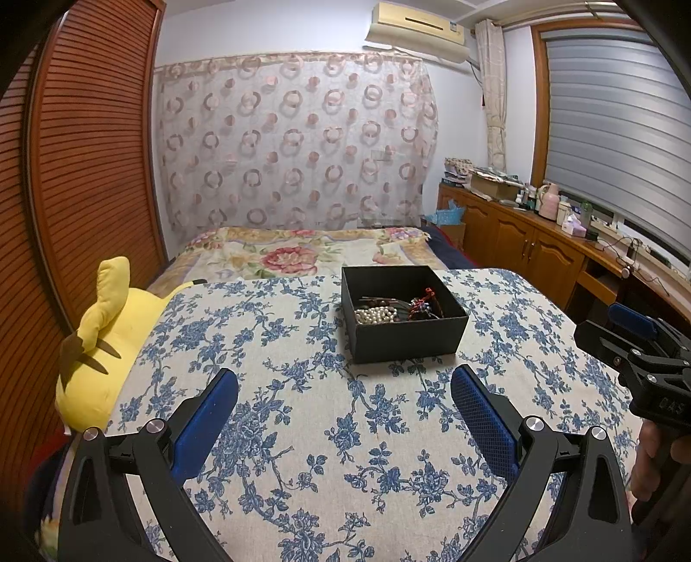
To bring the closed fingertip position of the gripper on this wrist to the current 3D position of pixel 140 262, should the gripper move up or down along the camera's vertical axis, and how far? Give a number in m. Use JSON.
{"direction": "up", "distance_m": 0.170}

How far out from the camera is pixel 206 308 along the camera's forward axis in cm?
36.3

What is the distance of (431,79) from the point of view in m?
1.637

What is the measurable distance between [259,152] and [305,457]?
6.852ft

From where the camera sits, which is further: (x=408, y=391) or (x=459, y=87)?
(x=459, y=87)

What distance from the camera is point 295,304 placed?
0.382 m

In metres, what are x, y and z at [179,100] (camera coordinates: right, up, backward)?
(-1.295, 1.509, -1.344)

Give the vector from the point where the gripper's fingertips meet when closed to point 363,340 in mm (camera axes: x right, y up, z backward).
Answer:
(19, -11, -135)

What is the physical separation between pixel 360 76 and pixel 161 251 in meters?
1.892

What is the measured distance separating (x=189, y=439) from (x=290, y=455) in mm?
159

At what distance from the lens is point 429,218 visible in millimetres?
2014

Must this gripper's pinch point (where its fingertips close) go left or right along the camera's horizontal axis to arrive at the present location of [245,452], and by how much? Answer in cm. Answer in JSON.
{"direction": "left", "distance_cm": 8.4}

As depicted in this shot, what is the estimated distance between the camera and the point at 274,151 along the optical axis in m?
1.785

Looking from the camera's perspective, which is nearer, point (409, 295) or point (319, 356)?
point (319, 356)

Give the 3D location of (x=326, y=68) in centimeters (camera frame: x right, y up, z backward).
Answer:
(-14.3, 173.7, -149.9)

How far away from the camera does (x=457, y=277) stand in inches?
18.63

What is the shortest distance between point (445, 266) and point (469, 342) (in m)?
0.922

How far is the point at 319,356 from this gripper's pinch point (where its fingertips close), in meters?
0.171

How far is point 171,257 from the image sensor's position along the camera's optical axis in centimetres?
198.5

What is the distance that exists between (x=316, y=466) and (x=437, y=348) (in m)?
0.185

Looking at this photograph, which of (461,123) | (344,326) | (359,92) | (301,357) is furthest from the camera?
(461,123)

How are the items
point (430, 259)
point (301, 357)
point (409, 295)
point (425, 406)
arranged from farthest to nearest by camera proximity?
1. point (430, 259)
2. point (409, 295)
3. point (301, 357)
4. point (425, 406)

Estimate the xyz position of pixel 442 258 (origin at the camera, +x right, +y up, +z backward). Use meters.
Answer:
(0.479, 0.176, -1.247)

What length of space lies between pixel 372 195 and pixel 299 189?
60.7 centimetres

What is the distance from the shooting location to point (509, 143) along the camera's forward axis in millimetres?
1642

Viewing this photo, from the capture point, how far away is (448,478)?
169mm

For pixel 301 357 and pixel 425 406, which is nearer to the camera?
pixel 425 406
